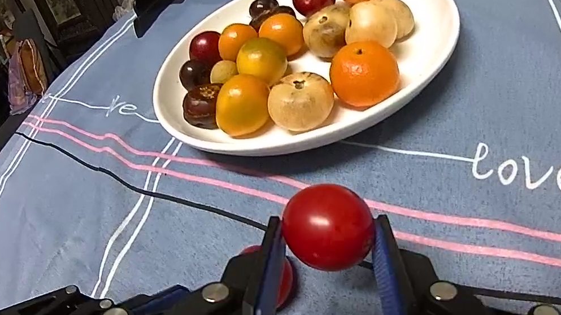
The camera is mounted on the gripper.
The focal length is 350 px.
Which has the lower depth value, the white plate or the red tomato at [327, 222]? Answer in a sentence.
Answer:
Of the two, the white plate and the red tomato at [327, 222], the one nearest the camera is the red tomato.
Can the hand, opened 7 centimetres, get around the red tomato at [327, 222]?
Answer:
yep
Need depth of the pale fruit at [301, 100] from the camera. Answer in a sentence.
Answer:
The camera sees the pale fruit at [301, 100] at a depth of 20.1 centimetres.
